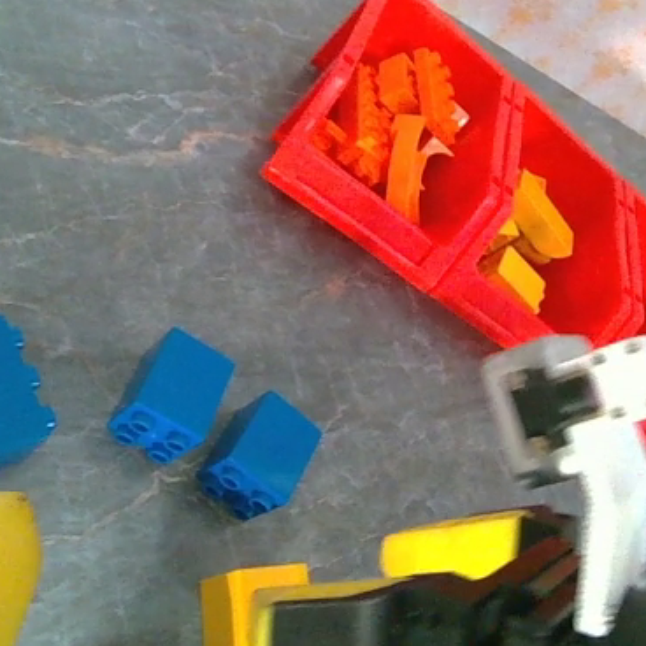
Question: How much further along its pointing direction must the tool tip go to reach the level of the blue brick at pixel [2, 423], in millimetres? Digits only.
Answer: 112

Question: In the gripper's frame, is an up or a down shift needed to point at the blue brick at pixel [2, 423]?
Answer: down

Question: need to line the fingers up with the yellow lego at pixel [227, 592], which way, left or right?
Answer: left

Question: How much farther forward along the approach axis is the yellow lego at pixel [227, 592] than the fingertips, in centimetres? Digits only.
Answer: 10.8

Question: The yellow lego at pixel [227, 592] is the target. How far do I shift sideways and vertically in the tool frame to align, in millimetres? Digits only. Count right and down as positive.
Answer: (-53, 149)

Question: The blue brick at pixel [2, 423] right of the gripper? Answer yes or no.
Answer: No

